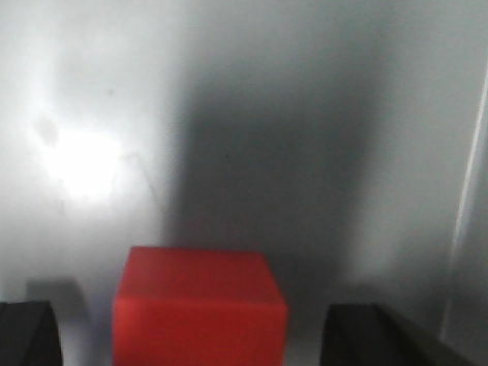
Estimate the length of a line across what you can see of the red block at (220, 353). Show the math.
Real span ≈ 3.7 cm
Edges: (113, 348), (281, 356)
Span in pixels = √((281 − 113)² + (356 − 348)²) = 168 px
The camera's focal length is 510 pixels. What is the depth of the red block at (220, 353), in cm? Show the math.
Depth = focal length × real span ÷ span in pixels = 510 × 3.7 ÷ 168 = 11.2 cm
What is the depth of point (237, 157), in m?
0.139
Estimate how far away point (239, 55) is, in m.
0.133
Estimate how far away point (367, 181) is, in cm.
14.0
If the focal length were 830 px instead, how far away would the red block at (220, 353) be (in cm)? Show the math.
Depth = focal length × real span ÷ span in pixels = 830 × 3.7 ÷ 168 = 18.3 cm
